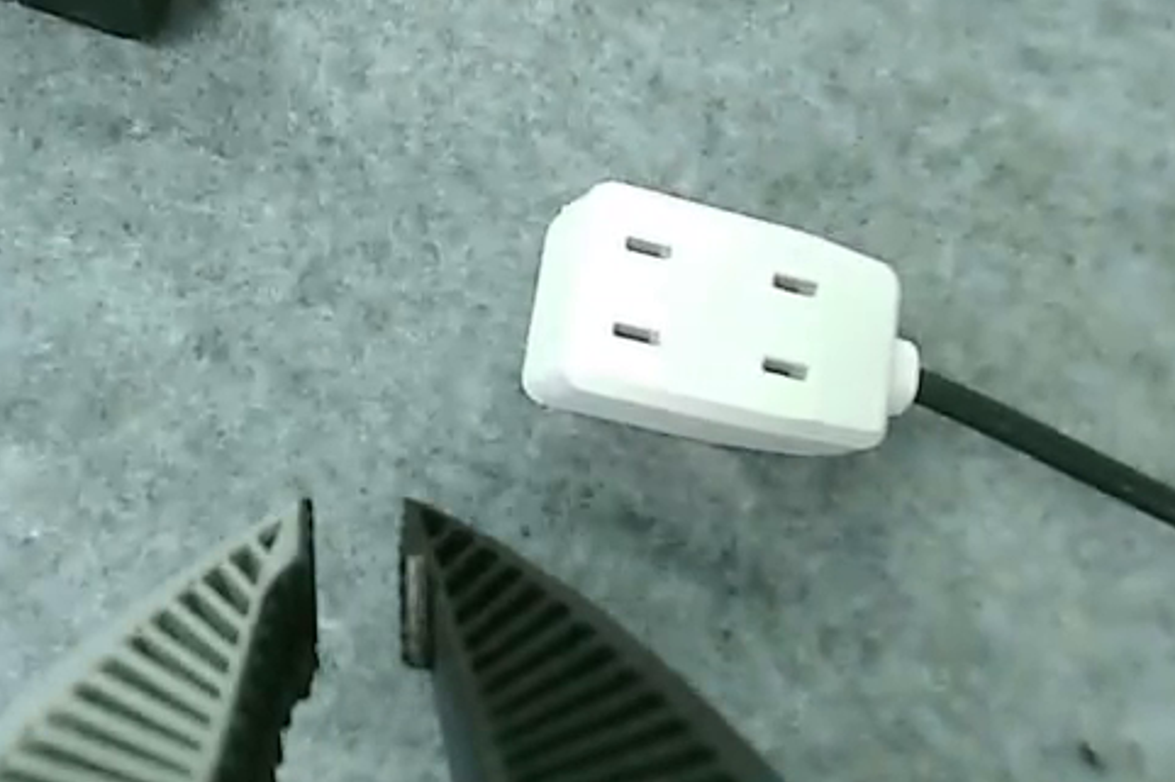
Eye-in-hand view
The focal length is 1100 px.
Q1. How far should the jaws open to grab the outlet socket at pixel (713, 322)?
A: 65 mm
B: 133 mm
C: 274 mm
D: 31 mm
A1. D

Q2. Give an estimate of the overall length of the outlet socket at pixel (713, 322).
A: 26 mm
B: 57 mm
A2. B

